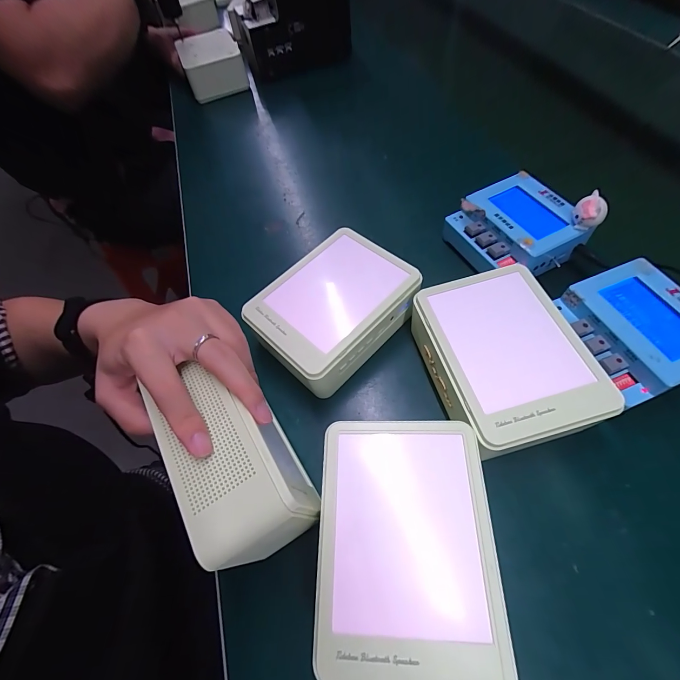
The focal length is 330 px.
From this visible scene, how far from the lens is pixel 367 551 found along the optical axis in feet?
0.678

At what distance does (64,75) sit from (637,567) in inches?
31.48

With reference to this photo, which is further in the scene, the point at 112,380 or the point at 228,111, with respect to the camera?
the point at 228,111

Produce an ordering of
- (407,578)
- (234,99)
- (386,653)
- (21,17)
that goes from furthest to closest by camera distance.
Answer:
(234,99), (21,17), (407,578), (386,653)

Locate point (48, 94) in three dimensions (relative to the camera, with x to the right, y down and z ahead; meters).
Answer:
(-0.413, -0.348, 0.474)

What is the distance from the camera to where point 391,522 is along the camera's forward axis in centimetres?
21.4

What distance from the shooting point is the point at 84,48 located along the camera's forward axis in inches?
17.50

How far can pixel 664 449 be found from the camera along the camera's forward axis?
258 millimetres

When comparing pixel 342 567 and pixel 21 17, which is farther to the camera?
pixel 21 17

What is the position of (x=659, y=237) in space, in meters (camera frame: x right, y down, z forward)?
(0.665, -0.213, 0.694)

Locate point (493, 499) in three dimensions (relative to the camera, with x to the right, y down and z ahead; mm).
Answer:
(117, 121, 254)

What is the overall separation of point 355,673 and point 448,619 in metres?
0.056

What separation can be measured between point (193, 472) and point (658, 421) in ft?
1.127

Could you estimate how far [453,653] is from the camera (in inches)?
6.78

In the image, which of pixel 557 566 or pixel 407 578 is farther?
pixel 557 566

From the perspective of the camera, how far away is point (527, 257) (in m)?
0.316

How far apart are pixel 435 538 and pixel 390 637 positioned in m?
0.056

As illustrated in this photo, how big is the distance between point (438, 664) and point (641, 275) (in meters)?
0.323

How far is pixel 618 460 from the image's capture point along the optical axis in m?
0.257

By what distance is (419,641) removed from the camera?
176 mm

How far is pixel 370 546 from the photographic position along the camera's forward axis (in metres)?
0.208

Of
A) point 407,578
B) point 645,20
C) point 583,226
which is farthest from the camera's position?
point 645,20

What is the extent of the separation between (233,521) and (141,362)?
0.100 m
